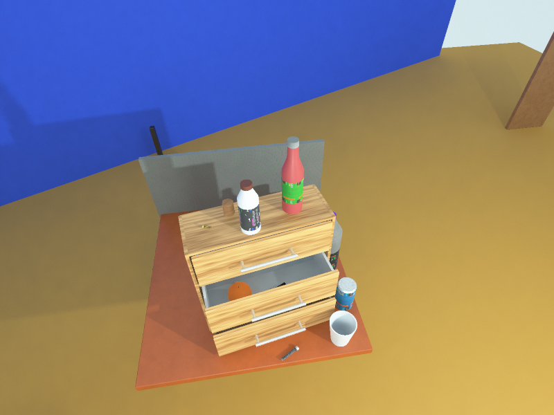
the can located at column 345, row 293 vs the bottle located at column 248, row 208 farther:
the can
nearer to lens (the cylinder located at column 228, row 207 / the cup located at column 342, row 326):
the cylinder
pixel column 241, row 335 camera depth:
103 cm
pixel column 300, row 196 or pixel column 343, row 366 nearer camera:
pixel column 300, row 196
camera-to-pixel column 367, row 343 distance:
111 cm
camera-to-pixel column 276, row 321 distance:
105 cm
